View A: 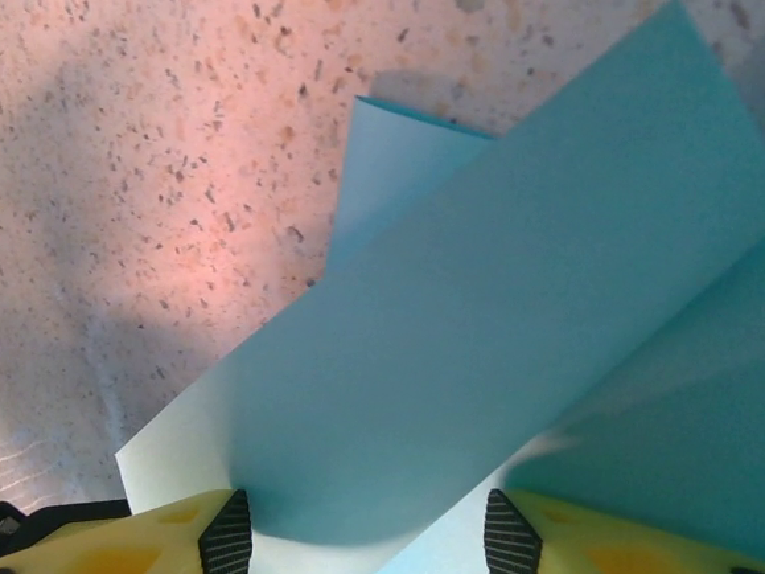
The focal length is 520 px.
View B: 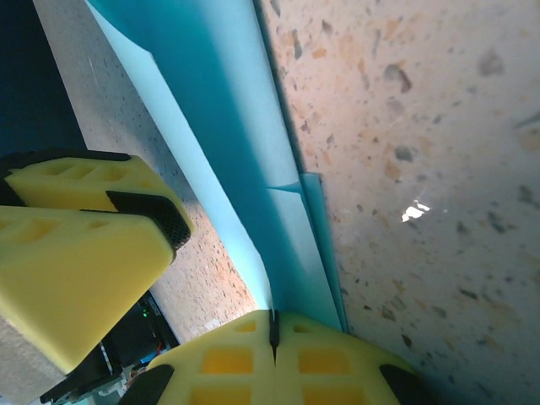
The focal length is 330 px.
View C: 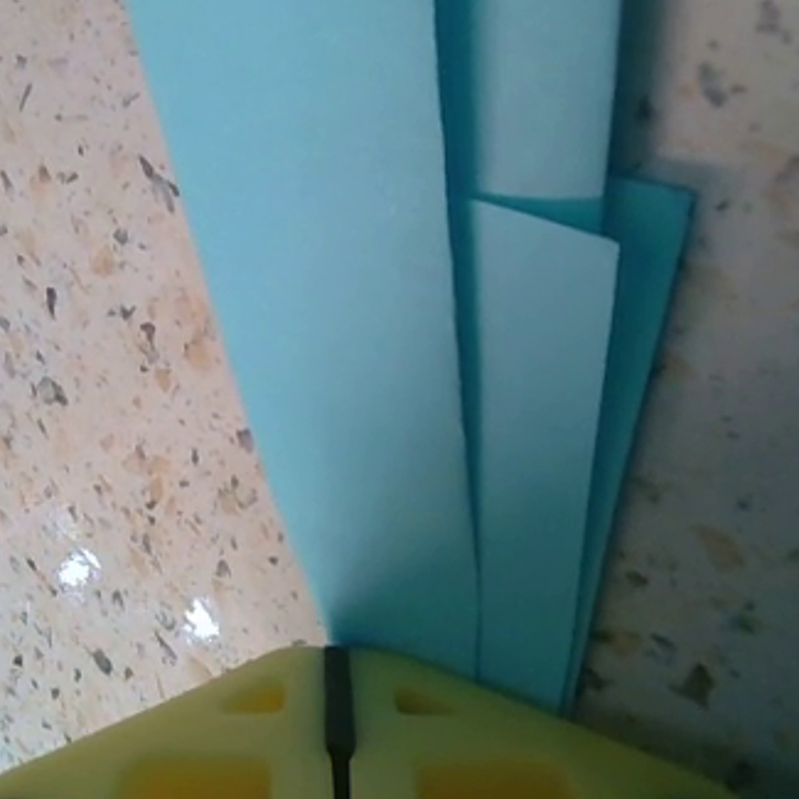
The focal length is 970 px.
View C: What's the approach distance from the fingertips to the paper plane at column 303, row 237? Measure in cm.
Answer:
0.9 cm
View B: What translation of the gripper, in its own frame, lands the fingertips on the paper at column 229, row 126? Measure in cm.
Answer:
1.1 cm to the left, 5.5 cm up and 0.9 cm forward
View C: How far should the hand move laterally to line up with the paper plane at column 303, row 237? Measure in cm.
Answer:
0.4 cm to the left
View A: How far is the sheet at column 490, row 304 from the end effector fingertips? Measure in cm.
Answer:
4.7 cm
